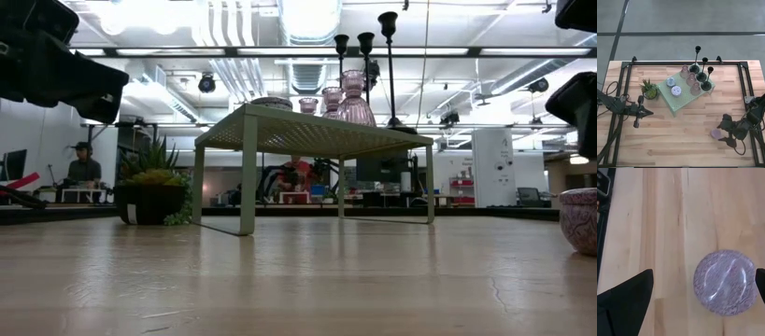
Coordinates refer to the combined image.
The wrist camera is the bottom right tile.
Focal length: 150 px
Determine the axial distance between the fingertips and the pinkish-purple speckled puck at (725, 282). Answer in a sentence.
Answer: Looking down the gripper's axis, the fingertips are behind the pinkish-purple speckled puck at (725, 282) by 0.027 metres.
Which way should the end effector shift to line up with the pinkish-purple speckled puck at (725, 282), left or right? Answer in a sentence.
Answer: To grasp the pinkish-purple speckled puck at (725, 282), the jaws have to slide right.
